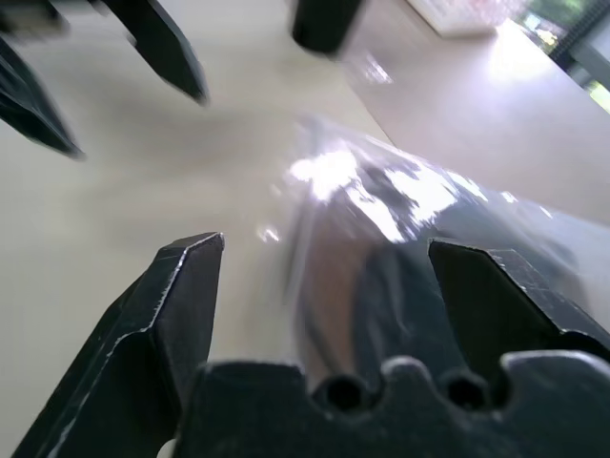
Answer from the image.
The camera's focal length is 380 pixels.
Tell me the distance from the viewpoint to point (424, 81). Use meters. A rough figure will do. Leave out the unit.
0.41

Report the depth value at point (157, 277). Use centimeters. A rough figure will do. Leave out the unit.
7

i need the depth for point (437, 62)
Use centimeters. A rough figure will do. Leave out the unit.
45

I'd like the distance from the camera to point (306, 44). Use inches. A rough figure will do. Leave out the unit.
14

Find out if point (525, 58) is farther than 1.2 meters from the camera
no

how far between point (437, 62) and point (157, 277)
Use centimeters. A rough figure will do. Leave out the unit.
47

